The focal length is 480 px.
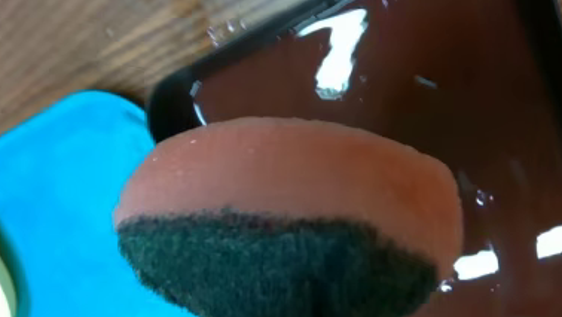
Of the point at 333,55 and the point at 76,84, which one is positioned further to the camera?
the point at 76,84

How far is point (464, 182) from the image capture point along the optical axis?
25.3 cm

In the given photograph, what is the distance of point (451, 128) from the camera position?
246 millimetres

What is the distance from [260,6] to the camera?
0.830ft

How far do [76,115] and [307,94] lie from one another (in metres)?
0.15

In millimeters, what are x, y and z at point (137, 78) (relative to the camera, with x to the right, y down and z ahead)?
(-84, -47, 288)

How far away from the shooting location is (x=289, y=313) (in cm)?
6.9

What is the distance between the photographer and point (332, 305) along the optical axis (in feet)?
0.23

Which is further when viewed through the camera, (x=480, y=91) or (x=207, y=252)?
(x=480, y=91)

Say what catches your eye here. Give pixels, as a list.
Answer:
- sponge (287, 204)

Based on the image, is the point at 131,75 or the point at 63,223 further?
the point at 63,223

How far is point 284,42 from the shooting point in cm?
25.4

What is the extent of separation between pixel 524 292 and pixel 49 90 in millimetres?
310

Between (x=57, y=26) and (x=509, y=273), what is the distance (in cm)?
29.8

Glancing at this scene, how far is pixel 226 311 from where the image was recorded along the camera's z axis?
0.07 metres

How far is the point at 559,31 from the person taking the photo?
21.6cm

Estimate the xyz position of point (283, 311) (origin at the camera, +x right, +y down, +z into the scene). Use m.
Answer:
(0.000, 0.022, 0.069)
